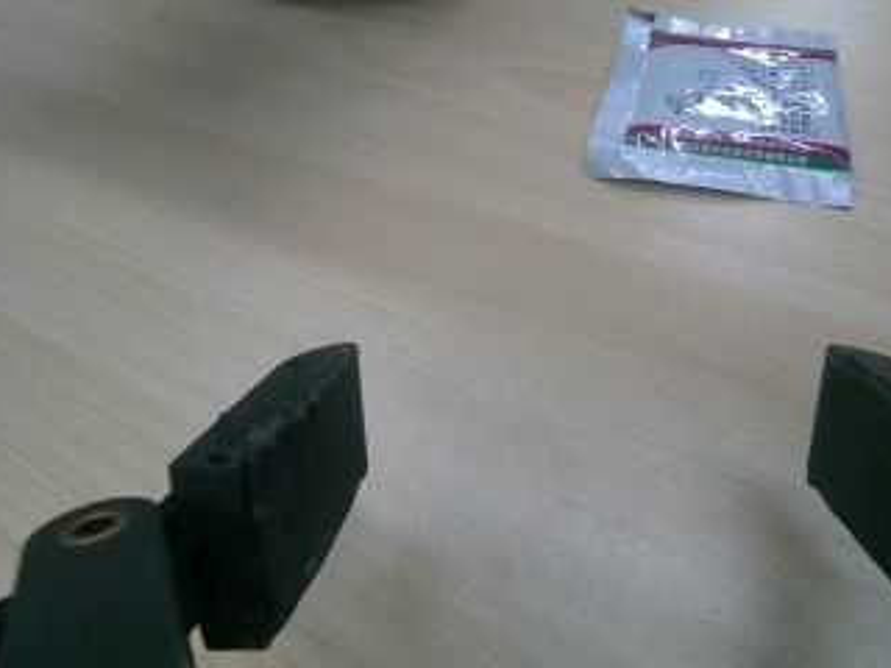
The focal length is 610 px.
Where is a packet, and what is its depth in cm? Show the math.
Position in the image: (722, 104)
Endpoints: (606, 92), (841, 122)
Span in the image = sqrt((841 - 606)^2 + (122 - 92)^2) = 237 px
Physical span ≈ 6.6 cm
Depth = focal length * physical span / span in the image = 610 * 6.6 / 237 = 17.0 cm
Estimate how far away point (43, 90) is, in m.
0.216
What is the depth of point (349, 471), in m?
0.088
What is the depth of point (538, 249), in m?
0.154
